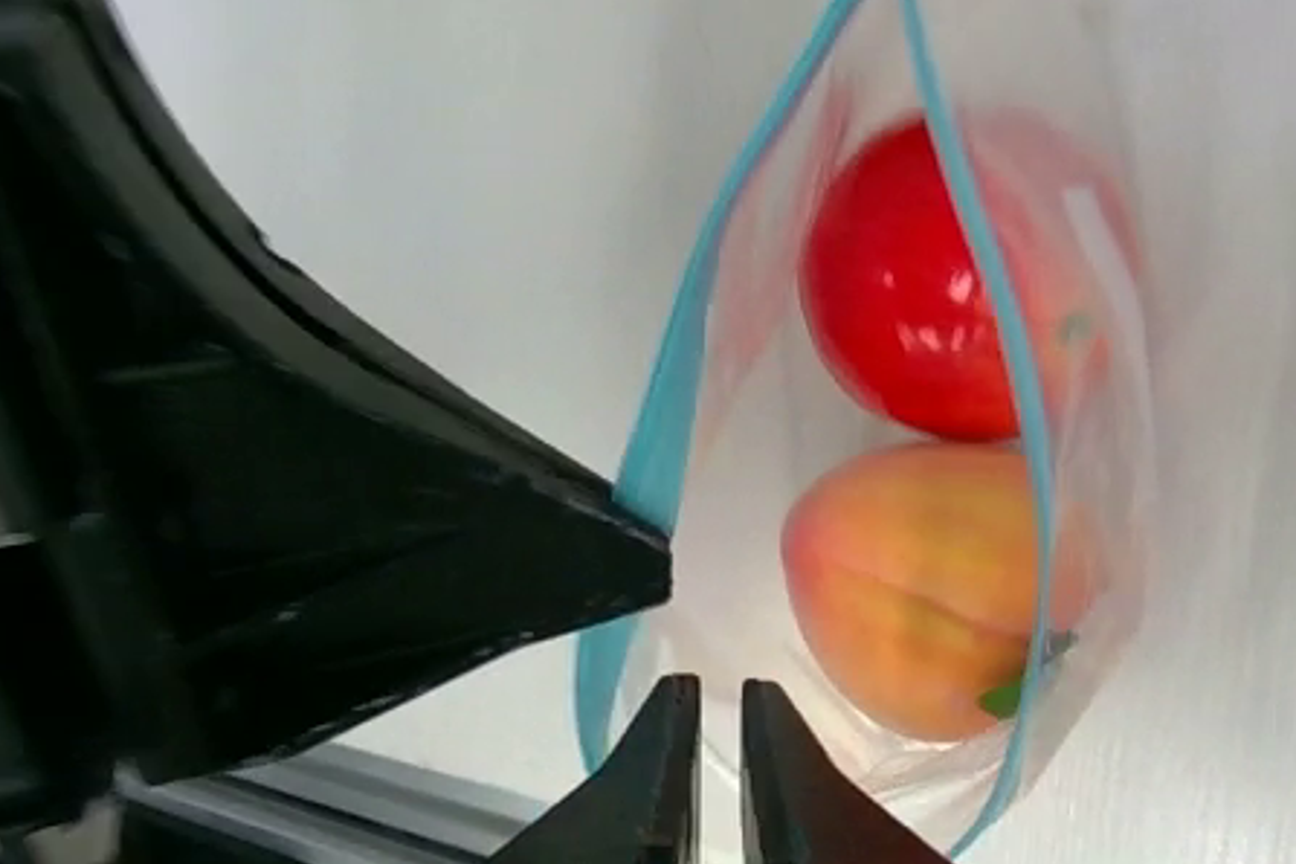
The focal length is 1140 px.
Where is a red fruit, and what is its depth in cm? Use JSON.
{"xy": [897, 302], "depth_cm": 26.0}
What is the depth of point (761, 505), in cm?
35.4
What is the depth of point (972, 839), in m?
0.326
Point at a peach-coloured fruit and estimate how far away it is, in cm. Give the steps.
Pixel: (908, 546)
Edge pixels: (910, 445), (910, 737)
Size in the image = 737 - 445 = 292 px
True size ~ 7.0 cm
Distance = focal length * true size / size in the image = 1140 * 7.0 / 292 = 27.3 cm
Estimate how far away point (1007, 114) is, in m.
0.312
